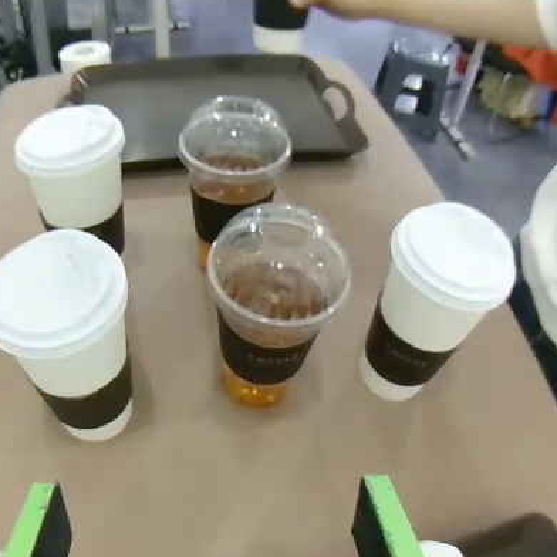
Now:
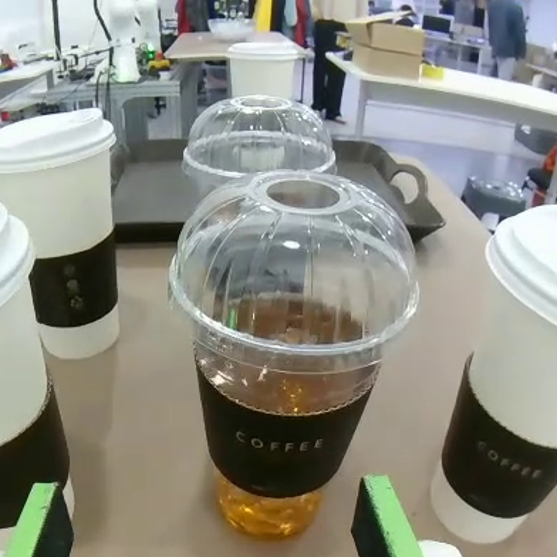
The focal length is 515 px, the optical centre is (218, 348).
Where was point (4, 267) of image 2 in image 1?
[120, 295]
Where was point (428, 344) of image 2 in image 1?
[356, 254]
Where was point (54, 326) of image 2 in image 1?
hidden
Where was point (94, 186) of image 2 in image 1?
[112, 174]
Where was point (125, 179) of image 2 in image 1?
hidden
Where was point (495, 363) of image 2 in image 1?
[396, 303]
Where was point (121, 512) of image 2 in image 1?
[162, 401]
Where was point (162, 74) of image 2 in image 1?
out of view
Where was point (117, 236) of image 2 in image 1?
hidden
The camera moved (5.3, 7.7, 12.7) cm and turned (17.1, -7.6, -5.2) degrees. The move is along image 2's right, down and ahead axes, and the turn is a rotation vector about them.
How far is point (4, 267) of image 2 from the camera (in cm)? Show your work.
Same point in image 1: (120, 295)
Lens distortion: too large to triangulate
Depth ~ 15.9 cm
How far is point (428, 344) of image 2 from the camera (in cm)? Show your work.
Same point in image 1: (356, 254)
Lens distortion: too large to triangulate
Depth ~ 38.3 cm
